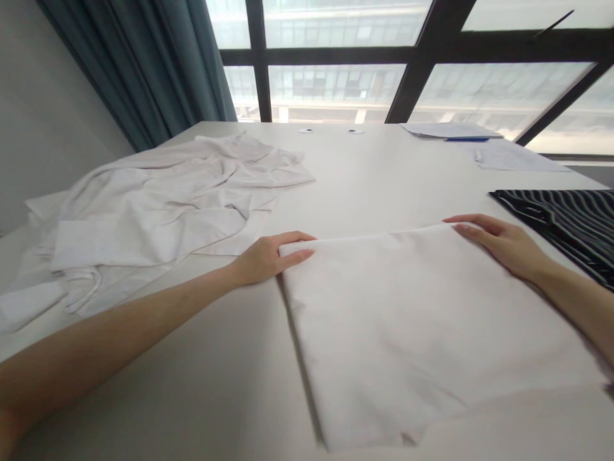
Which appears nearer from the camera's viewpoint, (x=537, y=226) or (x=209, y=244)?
(x=209, y=244)

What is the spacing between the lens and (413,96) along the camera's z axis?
44.48 inches

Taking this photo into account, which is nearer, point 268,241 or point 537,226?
point 268,241

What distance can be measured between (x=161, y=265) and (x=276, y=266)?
7.27 inches

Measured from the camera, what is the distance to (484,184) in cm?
53.7

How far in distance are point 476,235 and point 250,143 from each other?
551mm

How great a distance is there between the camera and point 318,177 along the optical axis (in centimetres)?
51.6

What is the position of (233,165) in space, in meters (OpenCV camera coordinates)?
(-0.180, -0.210, 0.473)

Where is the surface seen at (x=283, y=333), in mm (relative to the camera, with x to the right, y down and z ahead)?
(-28, 159, 231)

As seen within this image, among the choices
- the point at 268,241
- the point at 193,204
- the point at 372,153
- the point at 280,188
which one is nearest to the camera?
the point at 268,241

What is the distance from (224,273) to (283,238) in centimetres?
9.3

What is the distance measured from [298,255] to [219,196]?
0.781 feet

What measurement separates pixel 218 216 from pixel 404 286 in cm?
32.1

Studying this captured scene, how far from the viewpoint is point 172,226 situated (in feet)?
1.057

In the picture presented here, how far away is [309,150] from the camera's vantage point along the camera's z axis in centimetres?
63.3

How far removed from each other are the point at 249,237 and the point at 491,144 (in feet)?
2.938

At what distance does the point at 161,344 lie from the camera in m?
0.208

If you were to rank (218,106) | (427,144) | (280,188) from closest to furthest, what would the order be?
(280,188) → (427,144) → (218,106)

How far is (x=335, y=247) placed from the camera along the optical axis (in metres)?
0.291

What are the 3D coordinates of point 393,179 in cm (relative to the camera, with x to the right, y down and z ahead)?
(22.0, -17.5, 53.9)

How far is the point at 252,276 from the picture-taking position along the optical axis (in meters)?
0.236

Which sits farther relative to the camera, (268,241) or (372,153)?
(372,153)

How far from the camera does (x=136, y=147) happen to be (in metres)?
1.120
